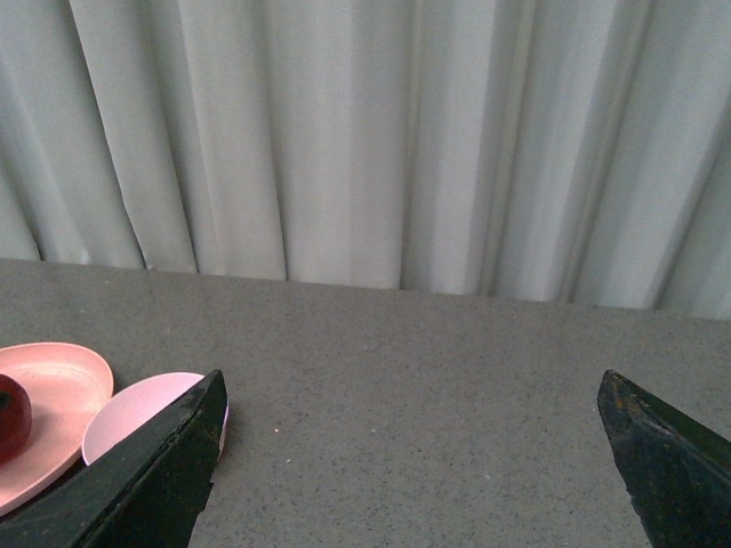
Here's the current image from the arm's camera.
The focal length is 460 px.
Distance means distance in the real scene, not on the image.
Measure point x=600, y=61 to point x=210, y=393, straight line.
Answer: I get 56.8 cm.
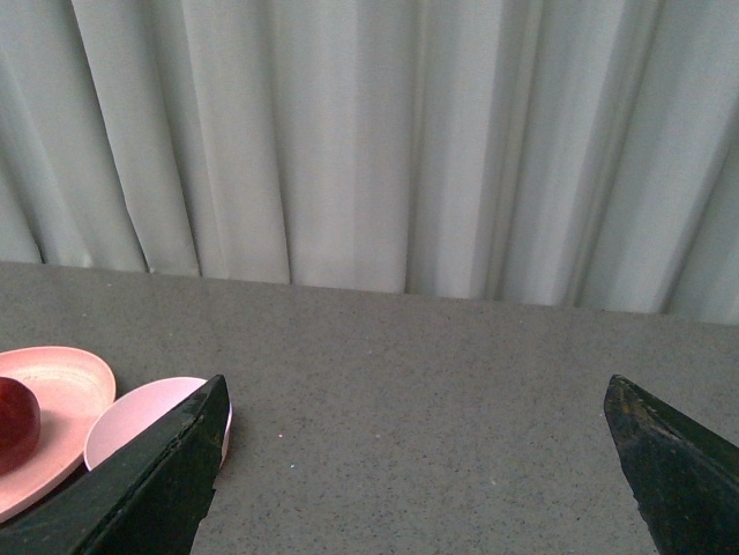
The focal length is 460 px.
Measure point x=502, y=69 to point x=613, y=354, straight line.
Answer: I get 36.5 cm.
